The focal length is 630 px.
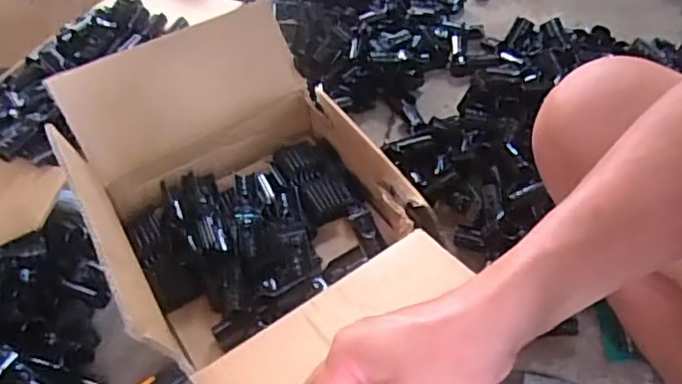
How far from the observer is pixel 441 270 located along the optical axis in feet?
2.302

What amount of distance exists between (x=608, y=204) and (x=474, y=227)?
50.8 cm

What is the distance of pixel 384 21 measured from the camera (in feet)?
3.744

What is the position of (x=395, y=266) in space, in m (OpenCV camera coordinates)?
(0.064, 0.085, 0.721)

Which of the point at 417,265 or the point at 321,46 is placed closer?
the point at 417,265

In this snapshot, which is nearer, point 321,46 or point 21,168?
point 21,168

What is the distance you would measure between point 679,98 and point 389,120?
0.732 meters

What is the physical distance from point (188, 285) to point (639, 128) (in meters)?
0.606

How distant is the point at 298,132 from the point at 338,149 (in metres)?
0.071

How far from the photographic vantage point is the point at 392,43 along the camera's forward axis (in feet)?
3.591

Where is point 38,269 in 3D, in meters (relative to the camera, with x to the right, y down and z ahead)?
(-0.395, 0.100, 0.863)

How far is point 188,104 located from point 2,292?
328 millimetres

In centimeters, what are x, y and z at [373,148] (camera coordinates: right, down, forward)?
(4.4, -5.8, 82.1)

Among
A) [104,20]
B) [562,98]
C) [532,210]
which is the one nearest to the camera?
[562,98]

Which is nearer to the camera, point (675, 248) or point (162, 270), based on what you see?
point (675, 248)

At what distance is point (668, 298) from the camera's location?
457 millimetres

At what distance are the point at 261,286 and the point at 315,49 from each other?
1.572 feet

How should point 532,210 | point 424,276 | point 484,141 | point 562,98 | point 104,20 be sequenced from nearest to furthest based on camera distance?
point 562,98, point 424,276, point 532,210, point 484,141, point 104,20

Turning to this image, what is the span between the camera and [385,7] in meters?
1.177

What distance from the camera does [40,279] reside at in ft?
2.819

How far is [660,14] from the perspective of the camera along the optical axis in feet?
3.778

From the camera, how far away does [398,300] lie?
690 millimetres

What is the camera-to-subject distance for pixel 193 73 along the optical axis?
0.852 metres
